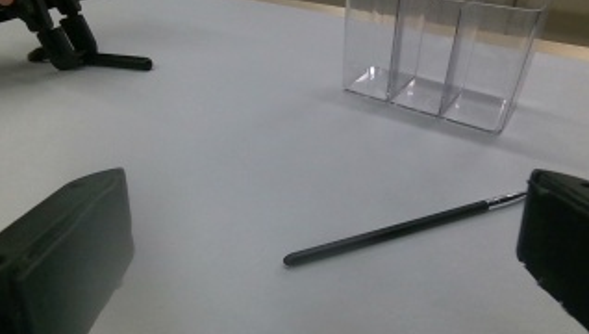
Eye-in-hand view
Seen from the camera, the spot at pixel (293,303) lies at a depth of 18.0 cm.
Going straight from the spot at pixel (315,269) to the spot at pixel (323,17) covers 37.5 cm.
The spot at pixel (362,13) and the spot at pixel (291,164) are 12.3 cm apart.
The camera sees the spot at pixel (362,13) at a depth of 28.8 cm.
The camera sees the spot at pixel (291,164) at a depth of 25.9 cm.
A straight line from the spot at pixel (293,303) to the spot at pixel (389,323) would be 4.2 cm long.
